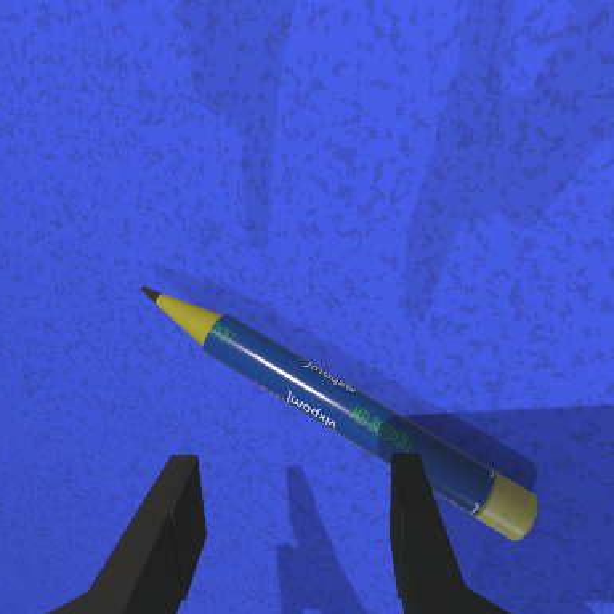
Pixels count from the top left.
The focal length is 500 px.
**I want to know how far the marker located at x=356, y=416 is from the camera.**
The z-distance from the camera to the marker located at x=356, y=416 is 6.1 in.

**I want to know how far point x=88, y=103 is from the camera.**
The z-distance from the camera to point x=88, y=103 is 6.6 in.

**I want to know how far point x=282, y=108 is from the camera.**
The z-distance from the camera to point x=282, y=108 is 5.7 in.

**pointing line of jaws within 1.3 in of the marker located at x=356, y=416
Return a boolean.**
true

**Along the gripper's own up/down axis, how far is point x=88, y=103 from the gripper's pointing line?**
The gripper's vertical error to point x=88, y=103, expressed in its own frame, is 3.6 in up.

